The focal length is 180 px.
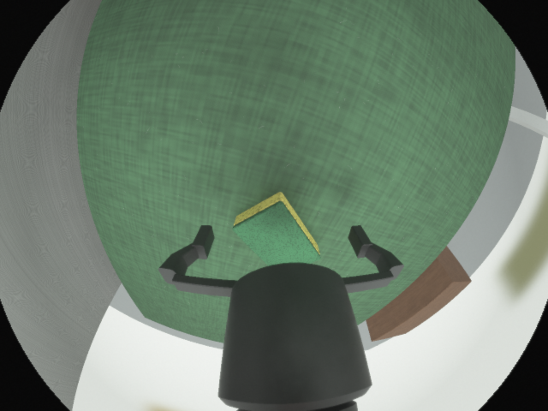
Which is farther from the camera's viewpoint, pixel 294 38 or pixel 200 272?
pixel 200 272

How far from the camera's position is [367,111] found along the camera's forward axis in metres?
0.139

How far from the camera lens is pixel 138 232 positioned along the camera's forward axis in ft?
0.738

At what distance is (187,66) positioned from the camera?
4.62 inches

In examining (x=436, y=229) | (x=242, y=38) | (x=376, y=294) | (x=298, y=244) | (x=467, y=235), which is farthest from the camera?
(x=467, y=235)

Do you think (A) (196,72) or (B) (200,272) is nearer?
(A) (196,72)

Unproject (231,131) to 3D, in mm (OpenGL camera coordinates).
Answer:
(-39, 68, -154)

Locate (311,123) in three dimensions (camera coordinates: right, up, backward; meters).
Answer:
(0.034, 0.074, -0.149)

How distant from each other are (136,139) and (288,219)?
0.192 meters

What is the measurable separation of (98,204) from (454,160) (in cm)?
54.5

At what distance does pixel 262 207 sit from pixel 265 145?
0.061 metres

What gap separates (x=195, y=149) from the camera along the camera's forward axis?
16.2 centimetres

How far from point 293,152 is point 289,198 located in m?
0.049

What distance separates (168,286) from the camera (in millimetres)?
303

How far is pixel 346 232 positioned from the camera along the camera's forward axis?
0.706 feet

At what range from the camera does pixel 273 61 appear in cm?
11.9

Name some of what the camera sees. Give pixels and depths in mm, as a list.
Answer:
- sponge (276, 233): 184 mm

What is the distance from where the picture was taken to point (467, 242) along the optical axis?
128.7cm
